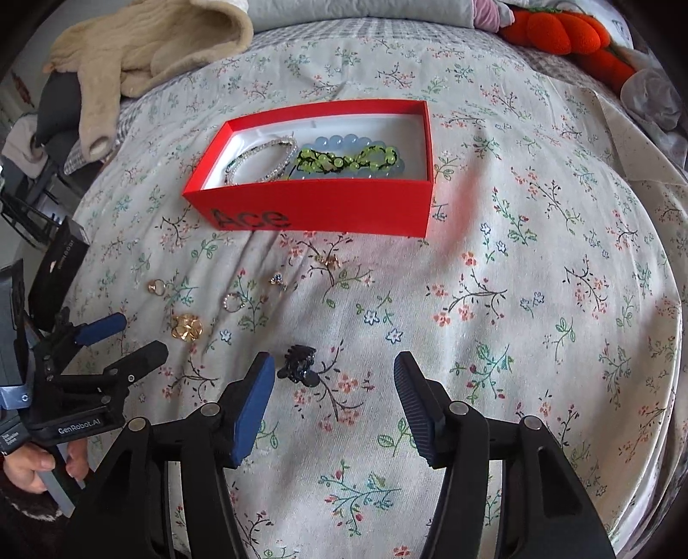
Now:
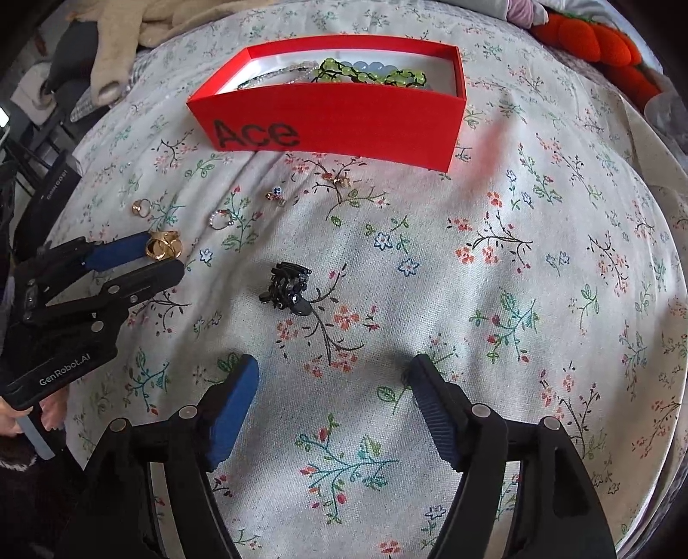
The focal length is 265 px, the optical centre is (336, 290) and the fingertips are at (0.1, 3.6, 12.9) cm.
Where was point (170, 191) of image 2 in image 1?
[180, 271]
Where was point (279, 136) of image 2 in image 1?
[272, 220]
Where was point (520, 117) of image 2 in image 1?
[494, 154]
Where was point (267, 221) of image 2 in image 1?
[274, 304]
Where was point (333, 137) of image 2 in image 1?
[320, 220]
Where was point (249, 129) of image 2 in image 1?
[244, 215]
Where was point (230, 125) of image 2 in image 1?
[225, 213]
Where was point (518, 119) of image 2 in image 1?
[492, 158]
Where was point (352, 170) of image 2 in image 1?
[340, 249]
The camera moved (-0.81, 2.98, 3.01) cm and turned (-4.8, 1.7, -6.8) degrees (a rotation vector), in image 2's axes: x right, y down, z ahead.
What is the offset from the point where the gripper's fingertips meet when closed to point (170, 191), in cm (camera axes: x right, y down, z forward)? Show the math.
In image 1: (180, 271)
Lens distortion: too large to triangulate
Depth by eye ≈ 17.2 cm
Right of the camera ≈ -13.4 cm
Down from the camera ≈ -7.9 cm
Offset = (right, down, depth) − fingertips = (-13.4, -7.9, 17.2) − (0.1, 3.6, 12.9) = (-13.5, -11.5, 4.3) cm
Between the fingers? no
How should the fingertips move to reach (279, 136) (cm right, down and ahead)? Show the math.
In image 1: (272, 220)
Lens distortion: too large to triangulate
Depth by eye ≈ 15.3 cm
Right of the camera ≈ -3.8 cm
Down from the camera ≈ -10.4 cm
Offset = (right, down, depth) − fingertips = (-3.8, -10.4, 15.3) − (0.1, 3.6, 12.9) = (-3.9, -14.0, 2.4) cm
Between the fingers? no
